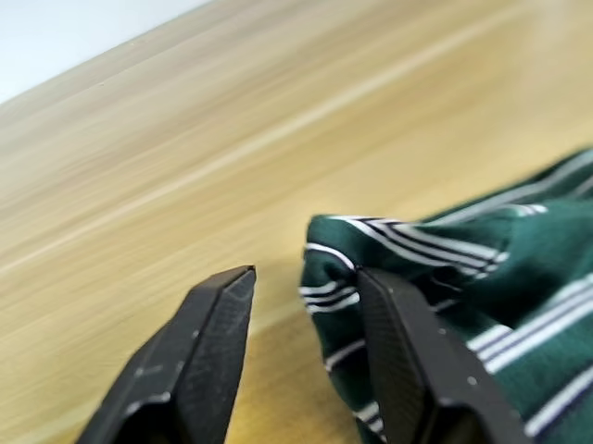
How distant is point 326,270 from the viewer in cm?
9.1

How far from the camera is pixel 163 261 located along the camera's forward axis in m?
0.144

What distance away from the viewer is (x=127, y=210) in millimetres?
172

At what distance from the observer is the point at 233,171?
16.8cm

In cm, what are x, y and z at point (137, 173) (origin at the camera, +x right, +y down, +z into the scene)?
(-11.0, -4.4, 19.0)

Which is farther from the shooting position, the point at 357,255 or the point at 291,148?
the point at 291,148

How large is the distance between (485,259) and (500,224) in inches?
0.48

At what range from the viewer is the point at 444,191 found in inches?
5.00

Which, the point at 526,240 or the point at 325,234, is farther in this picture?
the point at 325,234

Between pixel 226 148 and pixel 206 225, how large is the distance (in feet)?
0.200

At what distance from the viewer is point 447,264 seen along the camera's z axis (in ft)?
0.275

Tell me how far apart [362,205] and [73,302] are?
0.502 ft

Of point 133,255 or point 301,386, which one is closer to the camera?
point 301,386

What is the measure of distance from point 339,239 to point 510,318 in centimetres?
5.5

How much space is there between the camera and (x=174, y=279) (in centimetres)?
13.7

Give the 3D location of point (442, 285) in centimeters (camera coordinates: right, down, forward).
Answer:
(4.3, 1.4, 8.6)

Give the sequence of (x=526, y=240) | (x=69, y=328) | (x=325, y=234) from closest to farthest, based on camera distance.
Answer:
1. (x=526, y=240)
2. (x=325, y=234)
3. (x=69, y=328)

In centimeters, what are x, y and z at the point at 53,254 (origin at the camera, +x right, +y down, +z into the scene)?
(-14.7, 1.0, 16.6)

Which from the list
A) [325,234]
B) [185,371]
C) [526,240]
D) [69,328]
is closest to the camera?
[185,371]

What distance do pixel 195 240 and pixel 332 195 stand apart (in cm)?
7.5

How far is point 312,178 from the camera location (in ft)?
0.495

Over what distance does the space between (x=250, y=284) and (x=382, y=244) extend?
1.75 inches

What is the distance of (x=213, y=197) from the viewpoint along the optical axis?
6.32 inches
